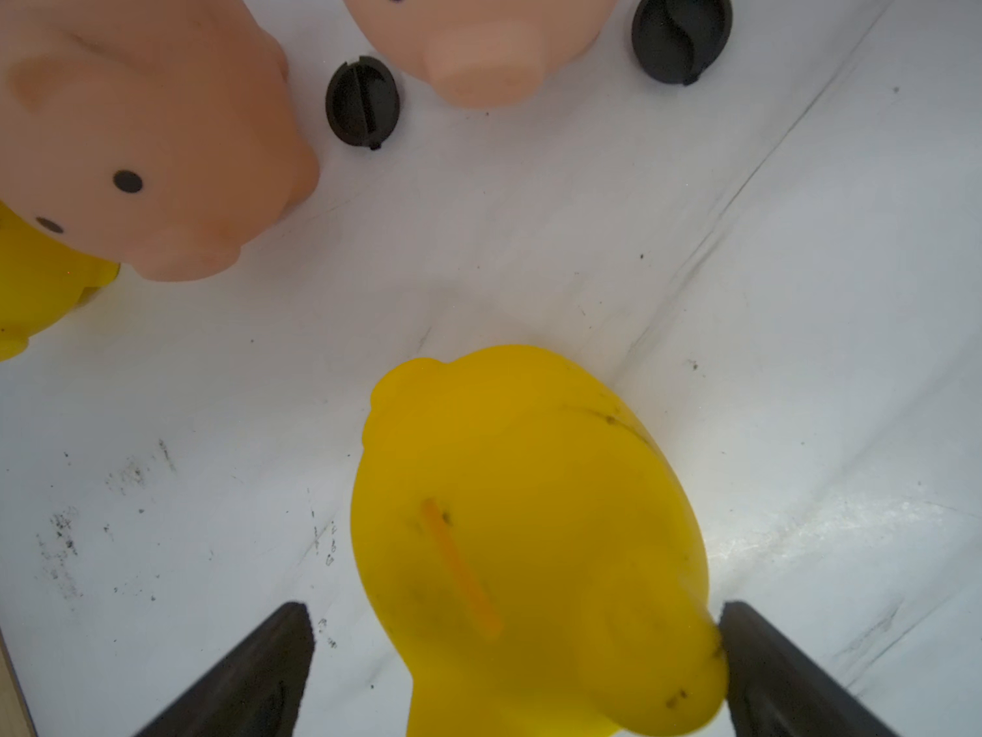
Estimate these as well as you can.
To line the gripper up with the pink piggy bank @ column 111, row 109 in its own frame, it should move 11.7 cm left and 9.7 cm up.
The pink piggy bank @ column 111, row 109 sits 17.3 cm from the gripper's fingertips.
